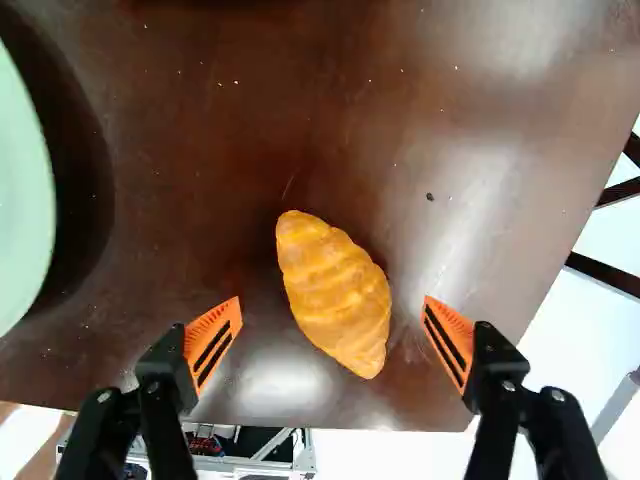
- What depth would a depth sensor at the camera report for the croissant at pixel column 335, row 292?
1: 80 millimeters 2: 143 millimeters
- 2: 143 millimeters
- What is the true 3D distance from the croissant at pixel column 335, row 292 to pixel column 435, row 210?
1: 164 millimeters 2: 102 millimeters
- 2: 102 millimeters
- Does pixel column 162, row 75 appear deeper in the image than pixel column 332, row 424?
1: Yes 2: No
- 2: No
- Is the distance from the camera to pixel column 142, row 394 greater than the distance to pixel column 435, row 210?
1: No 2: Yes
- 1: No
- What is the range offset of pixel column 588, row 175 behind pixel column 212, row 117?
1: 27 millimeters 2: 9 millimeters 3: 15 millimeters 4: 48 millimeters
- 4: 48 millimeters
